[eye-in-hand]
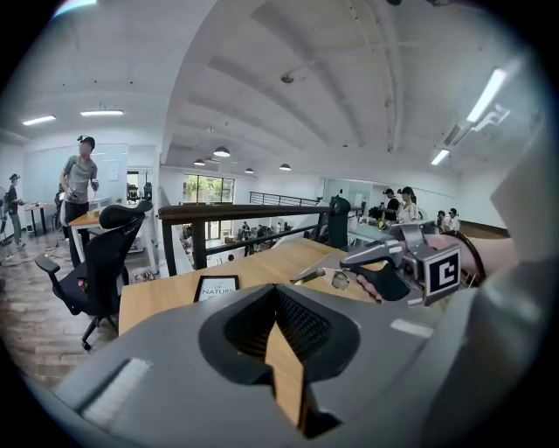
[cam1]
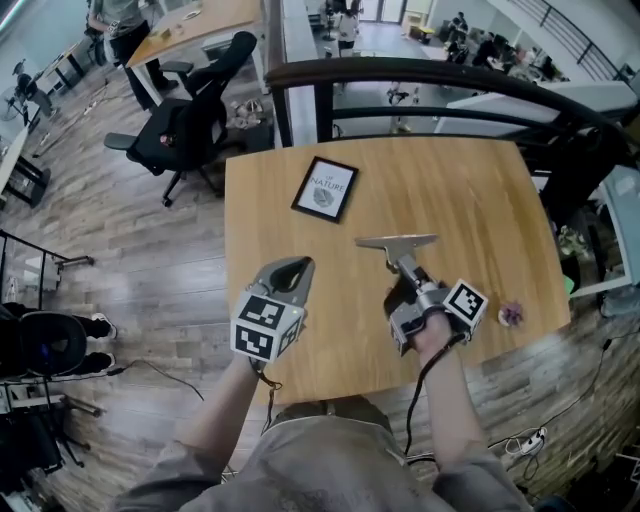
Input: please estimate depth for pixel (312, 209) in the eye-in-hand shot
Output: About 53.0 inches
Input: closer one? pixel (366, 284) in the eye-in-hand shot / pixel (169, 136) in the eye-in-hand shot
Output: Pixel (366, 284) in the eye-in-hand shot
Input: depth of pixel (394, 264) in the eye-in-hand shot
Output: About 6.5 inches
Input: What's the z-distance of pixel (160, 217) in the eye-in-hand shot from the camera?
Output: About 17.1 inches
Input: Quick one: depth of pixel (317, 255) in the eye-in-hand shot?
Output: About 32.0 inches
